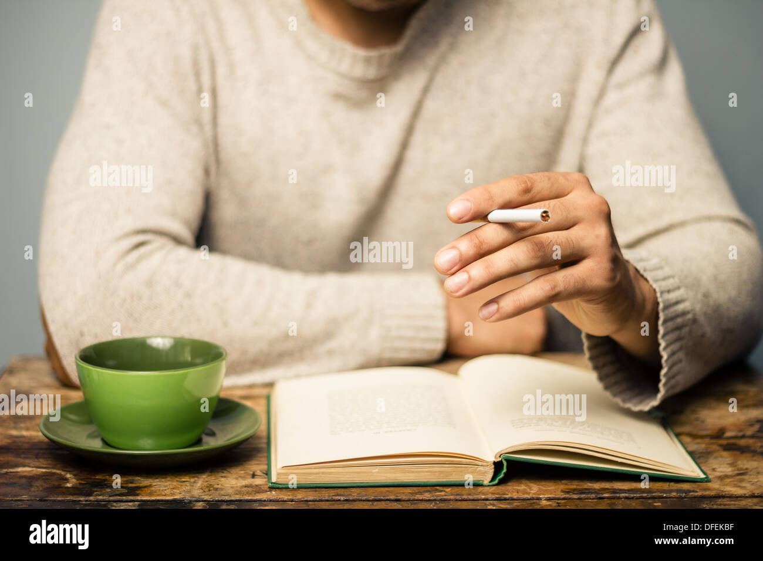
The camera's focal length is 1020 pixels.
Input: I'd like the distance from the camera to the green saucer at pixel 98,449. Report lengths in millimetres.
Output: That's 615 mm.
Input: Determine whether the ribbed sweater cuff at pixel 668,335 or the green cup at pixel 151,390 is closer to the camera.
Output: Looks like the green cup.
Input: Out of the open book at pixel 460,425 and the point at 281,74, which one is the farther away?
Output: Looks like the point at 281,74.
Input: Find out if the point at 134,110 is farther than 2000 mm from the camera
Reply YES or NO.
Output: NO
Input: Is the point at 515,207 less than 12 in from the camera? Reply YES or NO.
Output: NO
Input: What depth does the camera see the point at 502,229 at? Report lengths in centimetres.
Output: Its depth is about 63.4 cm.
